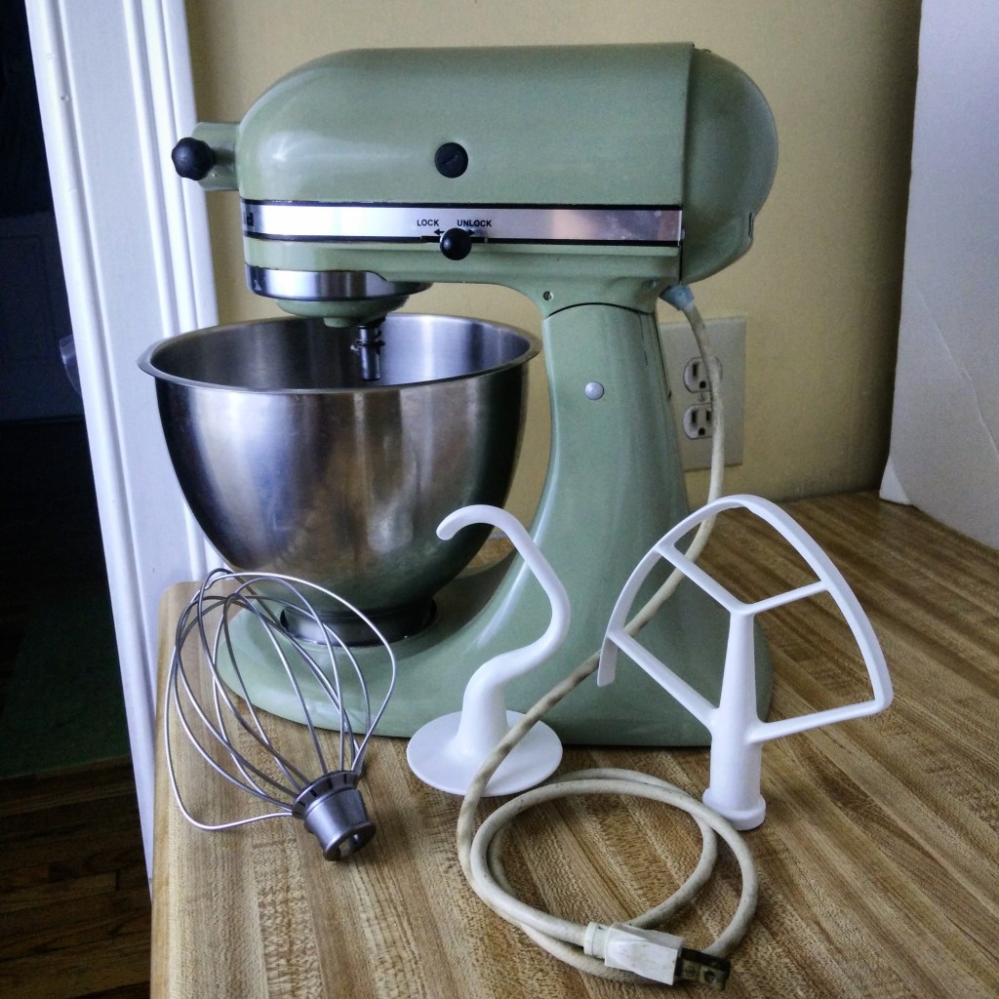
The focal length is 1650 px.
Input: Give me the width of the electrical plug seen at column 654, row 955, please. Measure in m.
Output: 0.020
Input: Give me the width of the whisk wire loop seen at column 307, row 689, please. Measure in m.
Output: 0.130
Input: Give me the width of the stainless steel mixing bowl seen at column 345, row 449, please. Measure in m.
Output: 0.184
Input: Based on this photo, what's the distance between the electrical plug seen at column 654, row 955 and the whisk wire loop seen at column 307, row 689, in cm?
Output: 27.2
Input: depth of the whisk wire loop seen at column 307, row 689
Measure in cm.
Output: 89.1
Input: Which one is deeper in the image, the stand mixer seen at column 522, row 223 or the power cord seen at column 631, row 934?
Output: stand mixer
